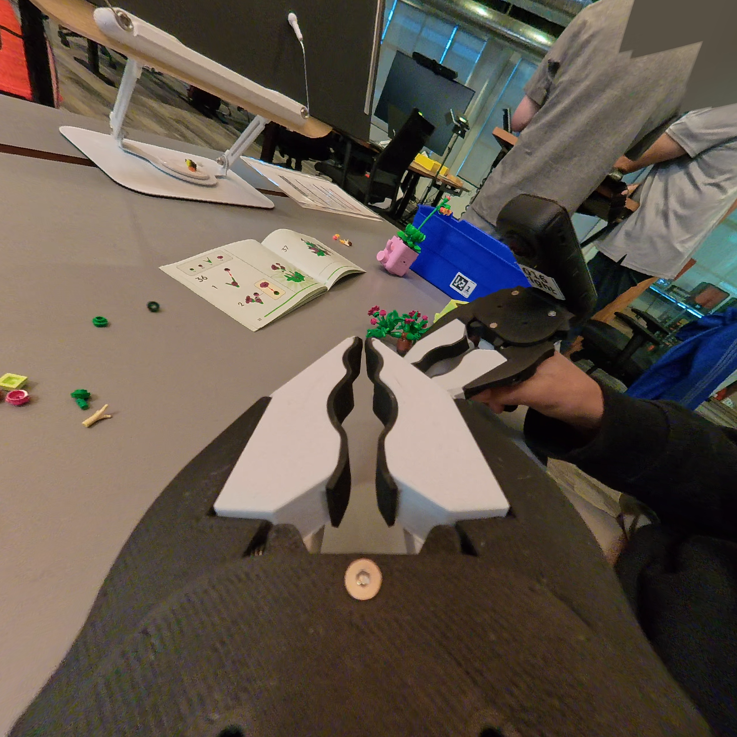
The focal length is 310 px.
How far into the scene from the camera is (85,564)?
0.398ft

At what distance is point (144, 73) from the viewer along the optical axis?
3892 millimetres

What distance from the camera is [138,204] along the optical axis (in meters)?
0.33

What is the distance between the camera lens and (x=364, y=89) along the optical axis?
468 mm

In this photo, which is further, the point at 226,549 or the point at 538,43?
the point at 538,43

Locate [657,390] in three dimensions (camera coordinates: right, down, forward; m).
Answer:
(1.467, 0.112, 1.569)

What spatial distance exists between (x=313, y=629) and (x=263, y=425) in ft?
0.17

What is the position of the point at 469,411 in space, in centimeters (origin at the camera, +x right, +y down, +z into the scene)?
(3.0, 1.3, 9.1)

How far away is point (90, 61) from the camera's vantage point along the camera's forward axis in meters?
2.94

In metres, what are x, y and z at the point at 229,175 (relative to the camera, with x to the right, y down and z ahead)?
(-0.233, -0.324, 0.518)

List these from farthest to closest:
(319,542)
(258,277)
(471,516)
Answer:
(258,277) > (319,542) > (471,516)

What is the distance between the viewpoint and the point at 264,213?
475 millimetres

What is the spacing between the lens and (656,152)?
1.15m

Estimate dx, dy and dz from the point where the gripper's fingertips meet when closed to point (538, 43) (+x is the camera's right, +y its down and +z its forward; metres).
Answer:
(2.564, -4.880, 4.505)

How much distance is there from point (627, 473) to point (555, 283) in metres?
0.20

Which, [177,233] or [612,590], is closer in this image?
[612,590]

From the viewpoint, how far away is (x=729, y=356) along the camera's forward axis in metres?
1.34

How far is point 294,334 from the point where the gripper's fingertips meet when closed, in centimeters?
15.3

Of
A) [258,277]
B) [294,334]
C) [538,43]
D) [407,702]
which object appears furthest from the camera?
[538,43]

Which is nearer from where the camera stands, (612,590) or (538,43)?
(612,590)

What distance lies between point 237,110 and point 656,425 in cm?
600.5

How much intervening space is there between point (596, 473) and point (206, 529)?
0.35 m

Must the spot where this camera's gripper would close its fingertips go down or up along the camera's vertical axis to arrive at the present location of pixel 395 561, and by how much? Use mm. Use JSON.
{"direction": "down", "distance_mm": 47}

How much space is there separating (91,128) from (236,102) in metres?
0.23

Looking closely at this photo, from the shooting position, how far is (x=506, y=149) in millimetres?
1550

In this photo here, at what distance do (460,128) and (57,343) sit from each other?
421.6 cm

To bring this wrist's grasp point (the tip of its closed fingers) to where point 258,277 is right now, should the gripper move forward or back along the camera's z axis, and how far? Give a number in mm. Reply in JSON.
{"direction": "forward", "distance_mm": 158}
